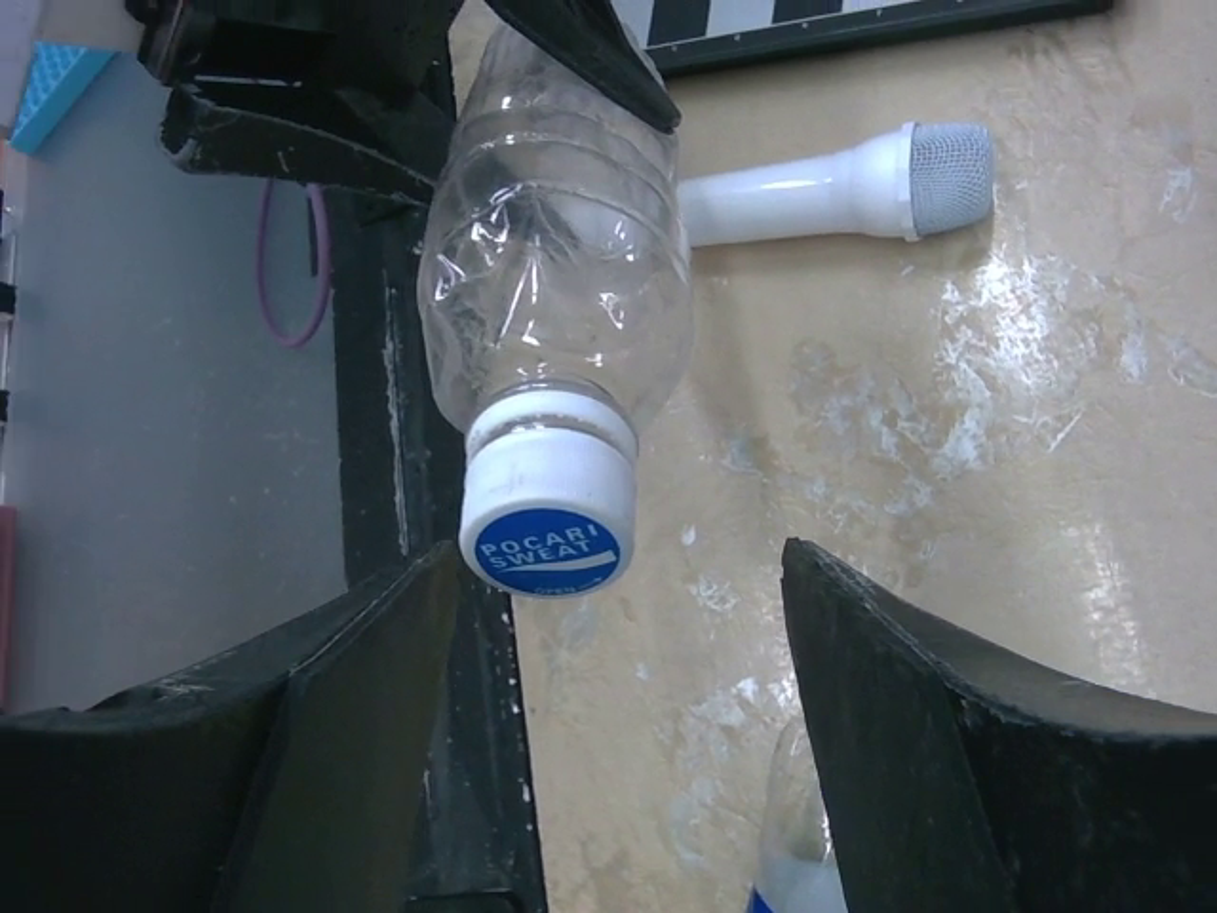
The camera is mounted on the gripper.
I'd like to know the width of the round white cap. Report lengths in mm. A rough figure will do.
28mm
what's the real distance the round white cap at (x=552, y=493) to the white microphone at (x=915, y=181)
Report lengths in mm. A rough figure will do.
260mm
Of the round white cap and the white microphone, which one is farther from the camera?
the white microphone
